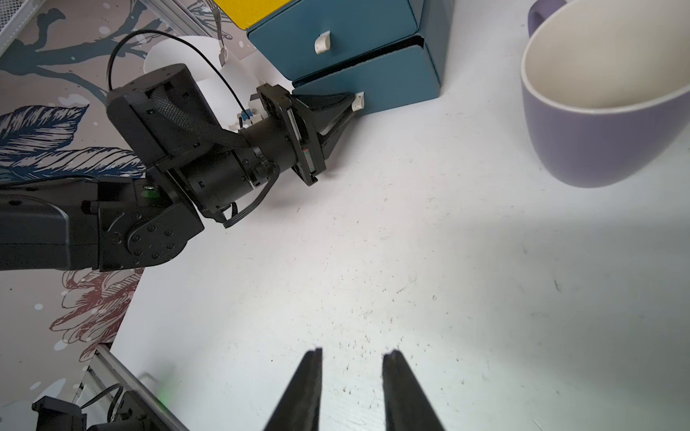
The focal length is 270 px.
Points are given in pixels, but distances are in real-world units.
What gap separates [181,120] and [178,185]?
56 millimetres

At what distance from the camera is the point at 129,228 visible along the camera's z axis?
220 millimetres

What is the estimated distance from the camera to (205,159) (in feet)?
0.821

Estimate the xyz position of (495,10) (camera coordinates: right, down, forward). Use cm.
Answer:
(18.1, -22.9, 31.4)

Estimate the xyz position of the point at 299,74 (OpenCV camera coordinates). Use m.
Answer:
(-0.057, -0.166, 0.336)

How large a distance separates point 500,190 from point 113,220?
32.5cm

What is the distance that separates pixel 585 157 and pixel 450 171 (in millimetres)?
118

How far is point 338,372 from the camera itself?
0.266 metres

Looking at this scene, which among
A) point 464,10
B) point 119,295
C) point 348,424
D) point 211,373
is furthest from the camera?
point 119,295

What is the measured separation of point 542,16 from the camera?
0.177 metres

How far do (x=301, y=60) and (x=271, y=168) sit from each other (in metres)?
0.134

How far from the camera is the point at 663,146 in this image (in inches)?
5.90

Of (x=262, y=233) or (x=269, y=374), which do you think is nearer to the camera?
(x=269, y=374)

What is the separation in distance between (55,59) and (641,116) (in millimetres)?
853

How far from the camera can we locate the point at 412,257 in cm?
26.5

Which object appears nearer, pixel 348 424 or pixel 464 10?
pixel 348 424

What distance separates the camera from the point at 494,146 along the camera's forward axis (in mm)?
257

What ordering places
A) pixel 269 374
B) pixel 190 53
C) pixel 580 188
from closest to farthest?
pixel 580 188, pixel 269 374, pixel 190 53

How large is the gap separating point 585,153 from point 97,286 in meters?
0.820

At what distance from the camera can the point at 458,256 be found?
9.50 inches

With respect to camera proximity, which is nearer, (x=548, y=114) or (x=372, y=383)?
(x=548, y=114)

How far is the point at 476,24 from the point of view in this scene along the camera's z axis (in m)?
0.323

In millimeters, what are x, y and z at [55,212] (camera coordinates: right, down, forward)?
(-205, -2, 192)
